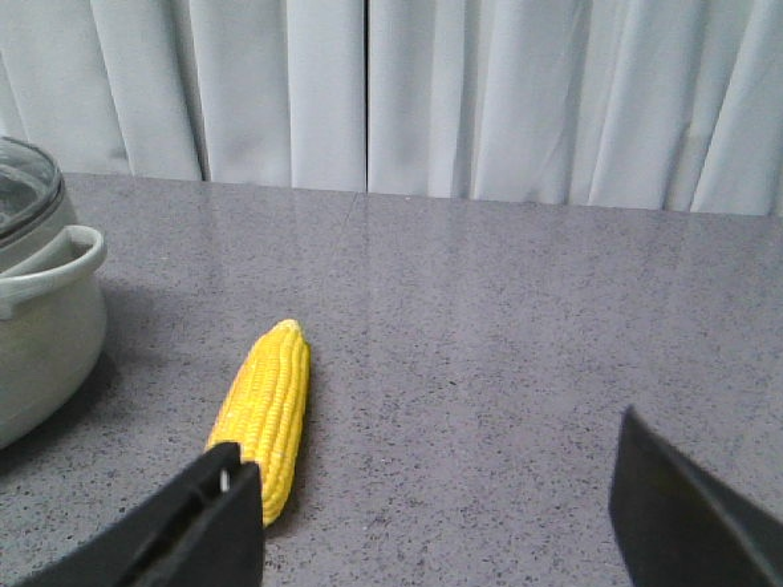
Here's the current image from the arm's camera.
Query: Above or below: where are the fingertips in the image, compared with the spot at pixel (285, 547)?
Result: Above.
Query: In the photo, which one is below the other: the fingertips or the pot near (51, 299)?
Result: The fingertips.
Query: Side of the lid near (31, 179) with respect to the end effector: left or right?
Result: Left.
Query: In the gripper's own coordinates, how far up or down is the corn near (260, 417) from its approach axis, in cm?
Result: 12.0 centimeters down.
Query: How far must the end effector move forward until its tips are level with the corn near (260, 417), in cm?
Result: 22.7 centimeters.
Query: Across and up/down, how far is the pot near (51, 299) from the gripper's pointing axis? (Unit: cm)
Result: 21.8 centimeters left; 6.0 centimeters down.
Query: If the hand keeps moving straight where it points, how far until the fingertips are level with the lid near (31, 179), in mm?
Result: 341 millimeters.
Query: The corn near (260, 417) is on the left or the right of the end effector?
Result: Left.
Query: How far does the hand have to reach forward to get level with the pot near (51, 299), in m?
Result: 0.257 meters.
